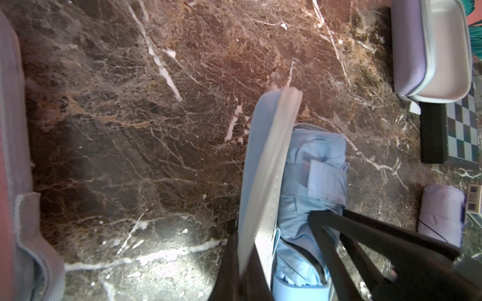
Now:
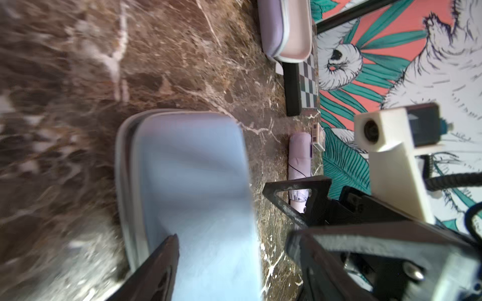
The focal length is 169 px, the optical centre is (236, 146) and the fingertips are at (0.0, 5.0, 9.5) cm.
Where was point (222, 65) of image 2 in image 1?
[350, 101]
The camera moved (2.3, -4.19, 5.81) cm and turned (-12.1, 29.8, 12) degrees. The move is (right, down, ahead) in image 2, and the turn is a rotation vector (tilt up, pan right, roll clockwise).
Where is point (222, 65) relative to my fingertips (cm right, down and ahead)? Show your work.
Match in image 1: (350, 101)
Lens distortion: small
With the camera's turn undone = (350, 101) rotated by (12.1, -29.8, -12) degrees = (239, 58)
Shift in x = 239 - 222 = 17 px
Pixels from centre = 239 - 236 = 3 px
Depth = (focal length * move right - pixels from centre * move ahead) / shift = (169 * 2.3 - 3 * 5.81) / 17 = (388.7 - 17.43) / 17 = 371.27 / 17 = 21.8 cm
Right of the camera ~ -1.8 cm
Down from the camera ~ -9.7 cm
From the fingertips = (right, down, depth) - fingertips = (-1.8, -9.7, 21.8) - (0.0, 5.0, 9.5) = (-1.8, -14.7, 12.3) cm
Between the fingers? no
